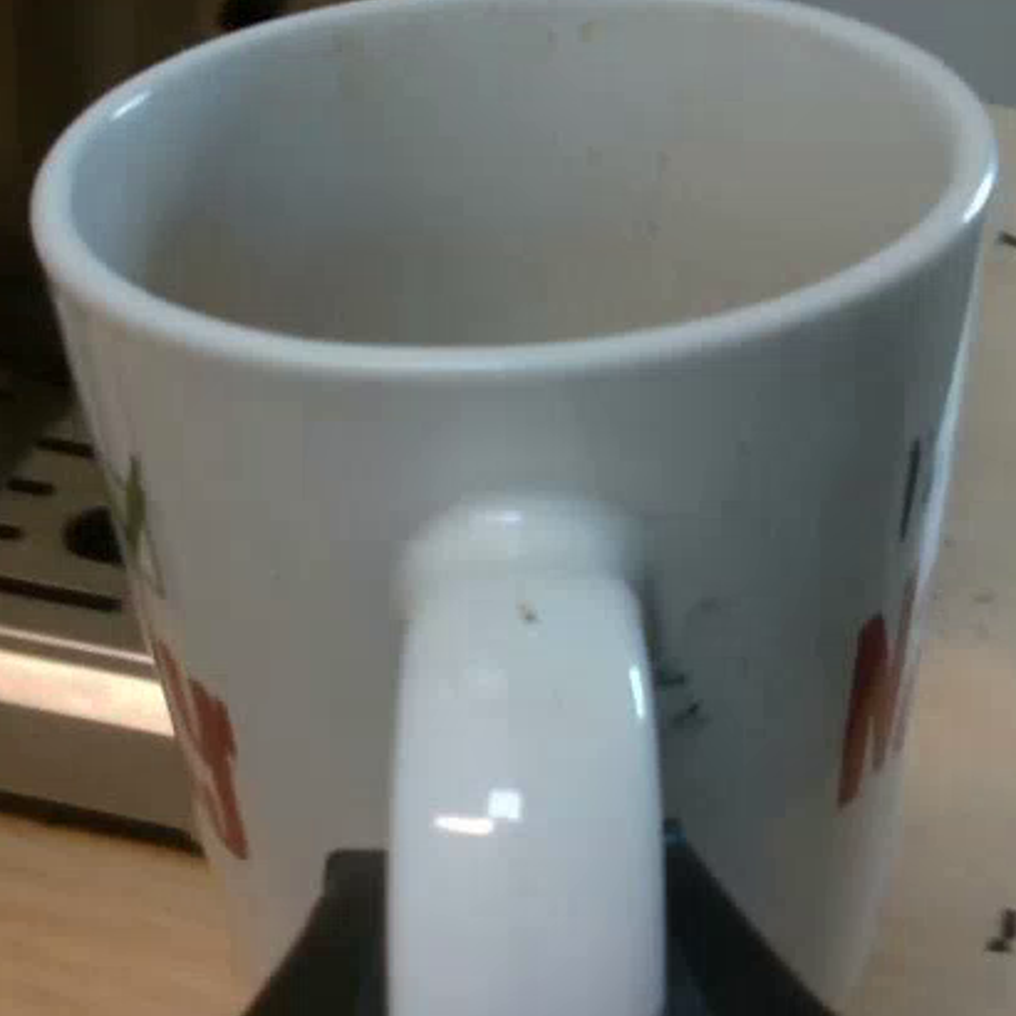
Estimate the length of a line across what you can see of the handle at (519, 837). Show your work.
True size ≈ 1.7 cm
Opposite edges: (390, 837), (662, 837)
Apparent size = 662 - 390 = 272 px
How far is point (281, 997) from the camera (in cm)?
8.0
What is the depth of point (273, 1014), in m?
0.078
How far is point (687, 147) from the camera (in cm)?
15.5
